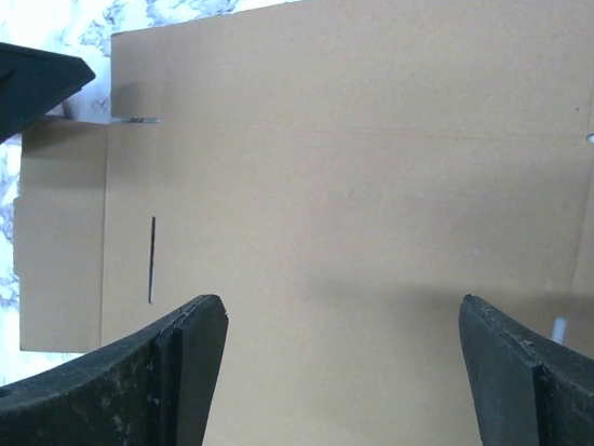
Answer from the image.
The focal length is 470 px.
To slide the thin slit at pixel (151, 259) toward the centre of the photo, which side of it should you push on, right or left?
left

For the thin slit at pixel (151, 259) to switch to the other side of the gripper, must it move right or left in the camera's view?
right

